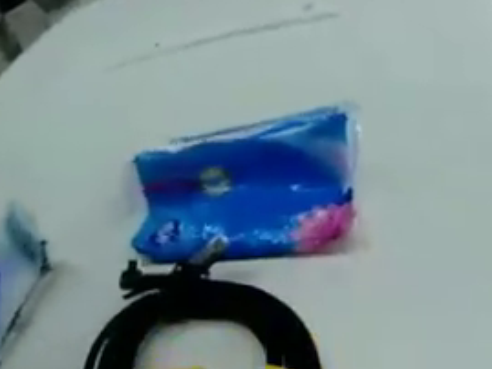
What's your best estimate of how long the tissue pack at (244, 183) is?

12.7cm.

